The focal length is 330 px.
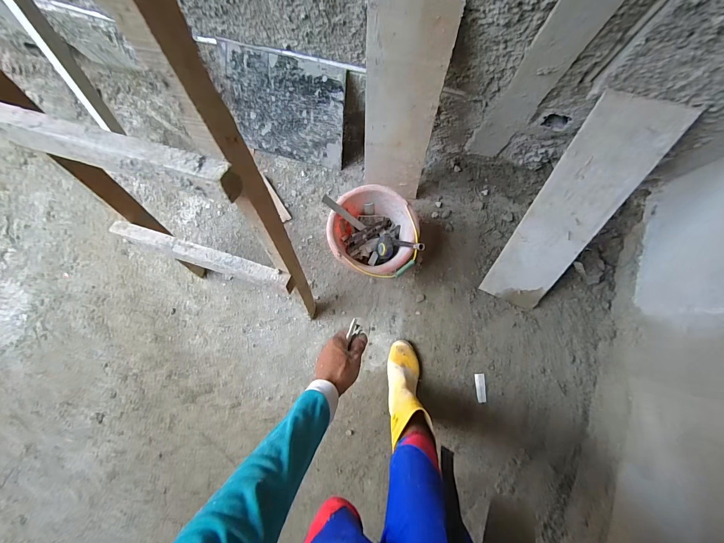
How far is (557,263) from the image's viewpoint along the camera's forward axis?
108.2cm

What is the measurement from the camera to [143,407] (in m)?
1.248

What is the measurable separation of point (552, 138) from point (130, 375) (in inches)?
66.18

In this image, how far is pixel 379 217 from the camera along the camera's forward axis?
1261mm

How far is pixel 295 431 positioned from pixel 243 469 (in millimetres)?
71

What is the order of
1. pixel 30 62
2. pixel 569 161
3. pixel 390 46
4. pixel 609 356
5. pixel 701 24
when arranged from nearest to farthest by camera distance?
1. pixel 701 24
2. pixel 390 46
3. pixel 569 161
4. pixel 609 356
5. pixel 30 62

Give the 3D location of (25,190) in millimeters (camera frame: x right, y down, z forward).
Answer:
(-1495, -360, 1476)

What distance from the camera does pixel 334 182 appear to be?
4.388 feet

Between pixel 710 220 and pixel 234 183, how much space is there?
1.169m

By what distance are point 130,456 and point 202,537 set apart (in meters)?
1.235

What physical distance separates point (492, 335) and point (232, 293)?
1.000 m

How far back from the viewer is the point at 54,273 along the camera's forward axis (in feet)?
4.408

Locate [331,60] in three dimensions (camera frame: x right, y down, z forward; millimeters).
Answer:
(-89, -612, 965)

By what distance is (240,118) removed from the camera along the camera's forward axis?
1.239 metres

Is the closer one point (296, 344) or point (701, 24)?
point (701, 24)

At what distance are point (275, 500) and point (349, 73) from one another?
42.64 inches

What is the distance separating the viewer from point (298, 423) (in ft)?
1.418

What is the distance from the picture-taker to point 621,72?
0.720 m

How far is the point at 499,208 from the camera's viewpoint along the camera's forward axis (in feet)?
4.208

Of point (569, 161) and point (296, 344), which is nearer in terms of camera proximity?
point (569, 161)

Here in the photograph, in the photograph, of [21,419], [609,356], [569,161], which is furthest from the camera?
[21,419]

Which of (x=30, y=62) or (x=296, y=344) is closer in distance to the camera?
(x=296, y=344)

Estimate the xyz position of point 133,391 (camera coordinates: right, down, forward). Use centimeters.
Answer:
(-85.8, 45.2, 124.9)
